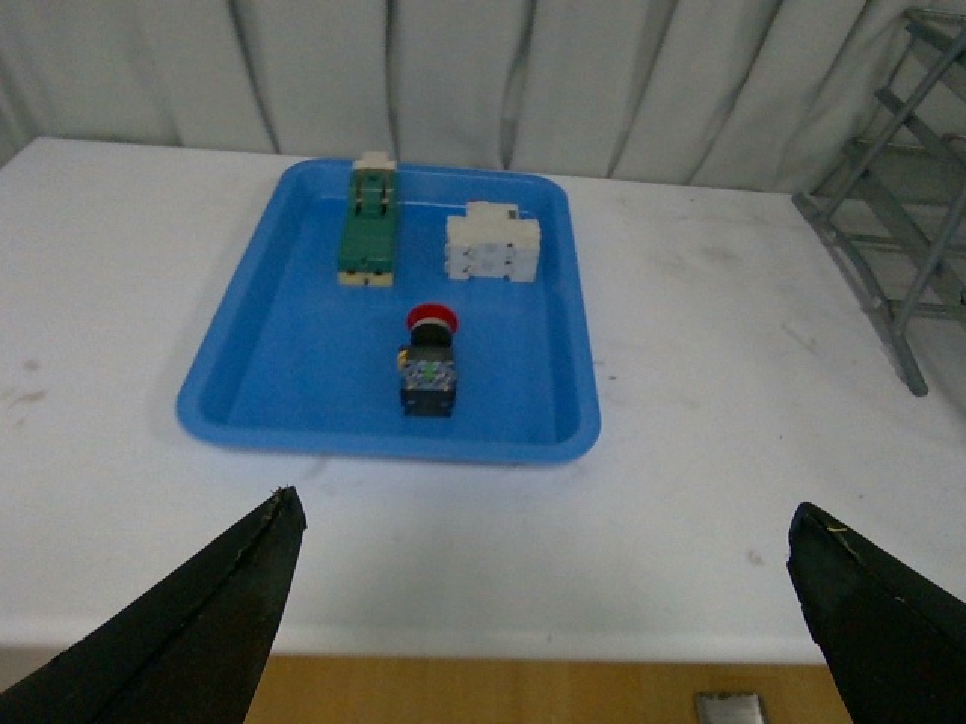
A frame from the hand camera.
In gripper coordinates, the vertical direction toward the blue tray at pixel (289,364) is down.
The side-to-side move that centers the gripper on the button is 1.7 in left.
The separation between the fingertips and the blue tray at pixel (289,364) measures 14.3 in.
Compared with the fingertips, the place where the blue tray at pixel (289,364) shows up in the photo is higher.
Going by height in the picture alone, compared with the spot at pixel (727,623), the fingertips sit higher.
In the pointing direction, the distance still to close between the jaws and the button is 10.7 in.
